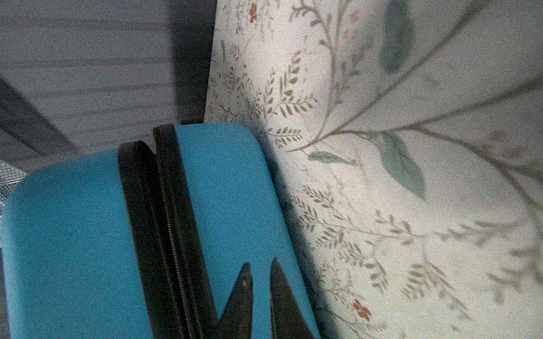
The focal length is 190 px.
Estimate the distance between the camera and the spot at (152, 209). The z-distance from the camera to the spot at (152, 209) is 13.6cm.
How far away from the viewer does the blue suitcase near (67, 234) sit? In camera coordinates, the blue suitcase near (67, 234) has a depth of 12.7cm.
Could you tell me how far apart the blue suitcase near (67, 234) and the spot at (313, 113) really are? Taking depth into account, the blue suitcase near (67, 234) and the spot at (313, 113) are 18.6cm apart.
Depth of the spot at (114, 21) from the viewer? Relative to the camera, the spot at (114, 21) sits at a depth of 25.1cm.
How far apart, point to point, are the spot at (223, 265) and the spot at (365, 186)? The vector from the spot at (223, 265) to the spot at (365, 186) has a length of 10.9cm.
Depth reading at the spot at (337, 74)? The photo places the spot at (337, 74) at a depth of 11.3cm.
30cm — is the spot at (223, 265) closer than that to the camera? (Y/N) Y
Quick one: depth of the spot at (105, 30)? The depth of the spot at (105, 30) is 25.6cm.
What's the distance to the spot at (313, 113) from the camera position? The camera's distance to the spot at (313, 113) comes out to 13.8cm.
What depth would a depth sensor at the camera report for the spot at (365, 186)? The scene depth at the spot at (365, 186) is 11.5cm.
